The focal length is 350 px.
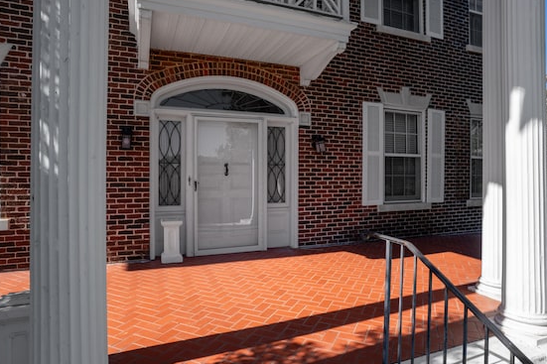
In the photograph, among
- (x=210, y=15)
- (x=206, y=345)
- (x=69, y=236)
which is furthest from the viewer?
(x=210, y=15)

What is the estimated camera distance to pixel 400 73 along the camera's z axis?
735 cm

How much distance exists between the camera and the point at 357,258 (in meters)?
5.76

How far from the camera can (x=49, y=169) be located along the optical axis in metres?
1.55

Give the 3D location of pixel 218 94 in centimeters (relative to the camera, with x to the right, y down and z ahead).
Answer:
(-94, -151, 608)

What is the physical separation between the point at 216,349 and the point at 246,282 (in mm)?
1720

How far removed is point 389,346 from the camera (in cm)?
278

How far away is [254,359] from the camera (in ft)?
8.50

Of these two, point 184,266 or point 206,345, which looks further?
point 184,266

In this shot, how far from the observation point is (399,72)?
734 cm

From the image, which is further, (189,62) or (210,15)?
(189,62)

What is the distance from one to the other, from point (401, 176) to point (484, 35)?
4.08m

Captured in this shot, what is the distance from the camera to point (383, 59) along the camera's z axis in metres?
7.20

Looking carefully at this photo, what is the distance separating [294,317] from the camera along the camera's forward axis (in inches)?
132

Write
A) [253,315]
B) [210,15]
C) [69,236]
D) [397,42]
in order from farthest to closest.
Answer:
[397,42] → [210,15] → [253,315] → [69,236]

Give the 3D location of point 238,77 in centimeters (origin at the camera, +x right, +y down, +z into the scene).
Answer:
(-60, -180, 606)

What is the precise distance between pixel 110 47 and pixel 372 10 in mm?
4965

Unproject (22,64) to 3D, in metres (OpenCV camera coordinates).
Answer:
(-3.54, -1.65, 5.00)

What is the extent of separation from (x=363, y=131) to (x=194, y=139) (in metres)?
3.37

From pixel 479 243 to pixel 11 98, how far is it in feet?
28.0

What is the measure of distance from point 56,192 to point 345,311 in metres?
2.88

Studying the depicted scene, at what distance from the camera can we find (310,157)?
6564 millimetres

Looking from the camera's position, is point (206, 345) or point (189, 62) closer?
point (206, 345)
